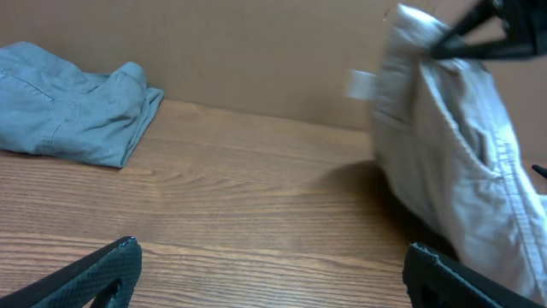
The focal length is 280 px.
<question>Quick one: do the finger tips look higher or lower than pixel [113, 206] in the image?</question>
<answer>In the image, the finger tips appear lower than pixel [113, 206].</answer>
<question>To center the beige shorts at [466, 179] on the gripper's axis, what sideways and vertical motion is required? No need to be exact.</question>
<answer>Move the gripper 17 cm to the right and 6 cm down.</answer>
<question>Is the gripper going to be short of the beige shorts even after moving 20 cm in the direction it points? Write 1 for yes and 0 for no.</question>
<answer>0</answer>
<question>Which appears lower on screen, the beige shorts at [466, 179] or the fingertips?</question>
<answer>In the image, the fingertips appear lower than the beige shorts at [466, 179].</answer>
